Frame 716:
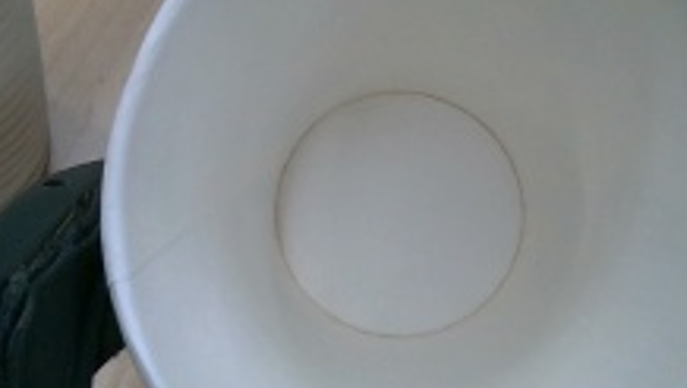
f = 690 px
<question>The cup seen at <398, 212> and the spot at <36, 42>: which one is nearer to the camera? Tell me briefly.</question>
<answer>The cup seen at <398, 212> is the nearer one.</answer>
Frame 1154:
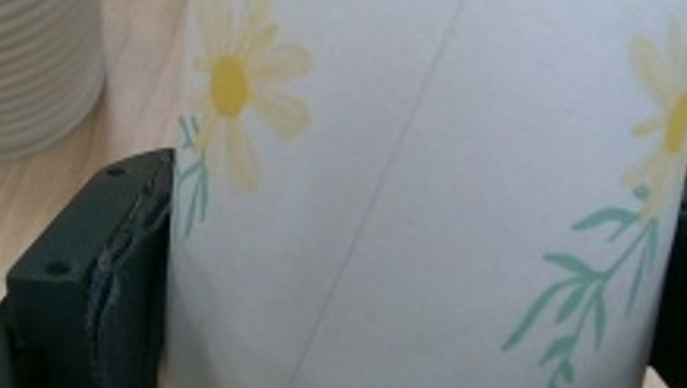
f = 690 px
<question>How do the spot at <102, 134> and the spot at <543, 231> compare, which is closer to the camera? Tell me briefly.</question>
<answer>The closer one is the spot at <543, 231>.</answer>
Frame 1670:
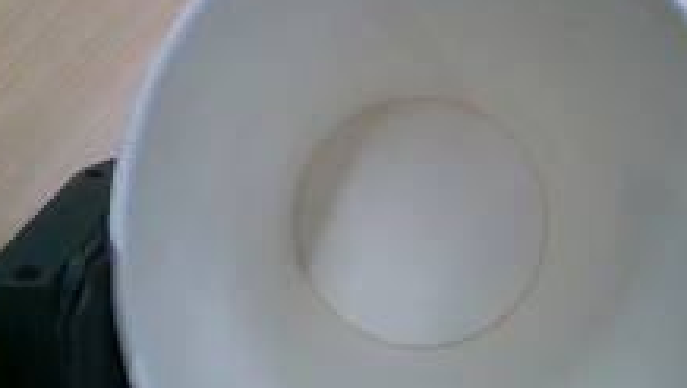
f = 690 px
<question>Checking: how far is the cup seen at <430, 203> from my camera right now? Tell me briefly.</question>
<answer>12.4 cm, roughly.</answer>
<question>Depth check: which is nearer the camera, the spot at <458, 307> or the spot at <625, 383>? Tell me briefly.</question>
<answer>The spot at <625, 383> is in front.</answer>
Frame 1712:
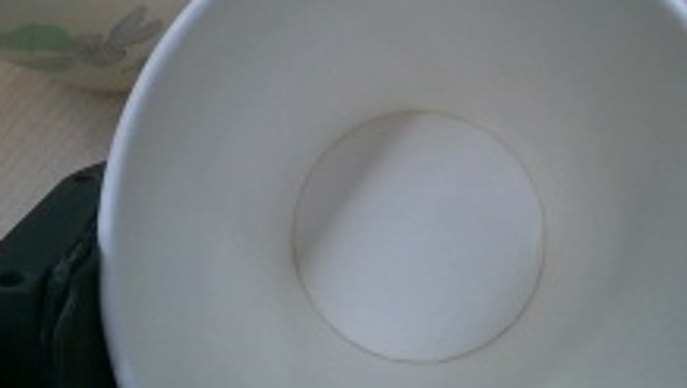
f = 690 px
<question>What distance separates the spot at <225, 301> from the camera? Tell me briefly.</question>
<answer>I'd say 9.7 cm.</answer>
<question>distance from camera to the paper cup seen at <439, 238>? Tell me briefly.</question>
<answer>Estimated at 13.2 cm.</answer>
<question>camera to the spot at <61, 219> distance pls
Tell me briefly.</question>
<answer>8.0 cm or so.</answer>
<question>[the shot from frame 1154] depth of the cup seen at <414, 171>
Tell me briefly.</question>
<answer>It's about 6.3 cm away.</answer>
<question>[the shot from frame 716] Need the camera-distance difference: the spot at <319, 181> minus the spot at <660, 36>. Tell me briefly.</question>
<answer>The spot at <319, 181> is 3.8 cm farther back.</answer>
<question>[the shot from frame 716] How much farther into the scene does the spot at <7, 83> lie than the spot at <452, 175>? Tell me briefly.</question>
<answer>Depth difference is 5.0 cm.</answer>
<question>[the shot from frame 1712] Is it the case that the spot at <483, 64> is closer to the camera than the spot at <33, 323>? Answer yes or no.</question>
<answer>no</answer>
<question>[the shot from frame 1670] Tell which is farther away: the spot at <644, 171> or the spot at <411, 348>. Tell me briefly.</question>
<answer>The spot at <411, 348> is further.</answer>
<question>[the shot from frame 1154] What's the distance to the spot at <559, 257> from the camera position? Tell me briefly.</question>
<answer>I'd say 6.7 cm.</answer>
